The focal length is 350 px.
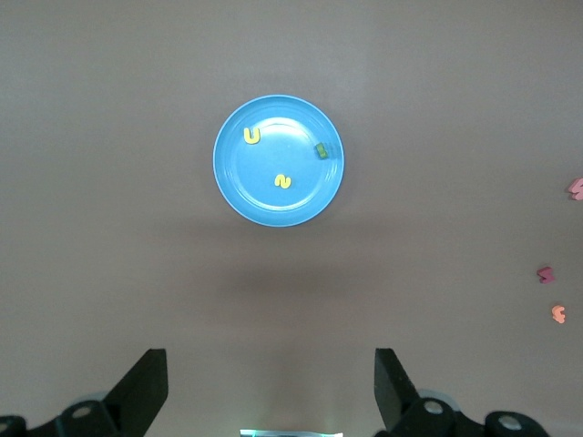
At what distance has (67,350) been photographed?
2.073 feet

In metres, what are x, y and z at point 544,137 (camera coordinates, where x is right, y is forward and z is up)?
(0.391, 0.547, 0.132)

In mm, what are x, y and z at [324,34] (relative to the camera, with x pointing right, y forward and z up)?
(45, 518, 278)

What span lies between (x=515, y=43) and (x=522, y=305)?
1.396 ft

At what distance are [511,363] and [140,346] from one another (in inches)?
26.32

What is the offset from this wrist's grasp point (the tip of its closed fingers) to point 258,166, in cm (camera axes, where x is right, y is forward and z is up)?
(-4.6, 39.0, 15.1)

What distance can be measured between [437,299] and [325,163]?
30.6 cm

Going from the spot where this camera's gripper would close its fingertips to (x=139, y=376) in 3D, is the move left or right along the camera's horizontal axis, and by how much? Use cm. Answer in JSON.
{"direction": "left", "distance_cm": 4.5}

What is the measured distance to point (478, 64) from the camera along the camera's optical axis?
1.722 feet

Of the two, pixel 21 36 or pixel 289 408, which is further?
pixel 289 408

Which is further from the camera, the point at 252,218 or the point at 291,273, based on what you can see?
the point at 291,273

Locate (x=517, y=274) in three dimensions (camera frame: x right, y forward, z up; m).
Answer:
(0.380, 0.596, -0.089)

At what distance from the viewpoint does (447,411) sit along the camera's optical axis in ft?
0.335

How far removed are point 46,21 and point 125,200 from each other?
0.281m

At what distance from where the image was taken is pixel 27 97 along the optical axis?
53.9cm

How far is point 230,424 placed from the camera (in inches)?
26.13

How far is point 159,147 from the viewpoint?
0.554 metres

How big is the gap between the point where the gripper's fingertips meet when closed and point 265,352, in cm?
49.7

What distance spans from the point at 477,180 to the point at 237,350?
49.9 centimetres

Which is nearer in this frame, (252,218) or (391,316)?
(252,218)

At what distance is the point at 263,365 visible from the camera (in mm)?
635

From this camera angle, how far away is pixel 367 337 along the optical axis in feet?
2.038

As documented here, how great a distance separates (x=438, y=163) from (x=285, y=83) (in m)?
0.270

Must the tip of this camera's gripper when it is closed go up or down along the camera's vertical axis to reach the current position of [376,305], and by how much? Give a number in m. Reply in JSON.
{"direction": "down", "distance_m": 0.081}

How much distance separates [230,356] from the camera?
2.073 feet
